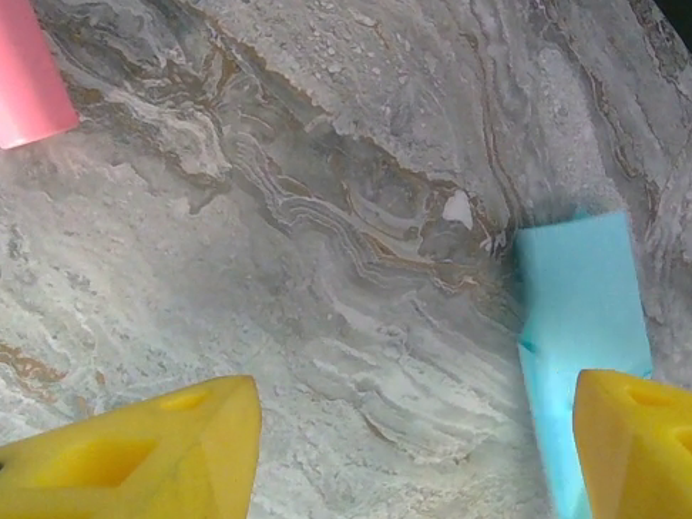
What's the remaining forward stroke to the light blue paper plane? 7.6 in.
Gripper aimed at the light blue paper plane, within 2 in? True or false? False.
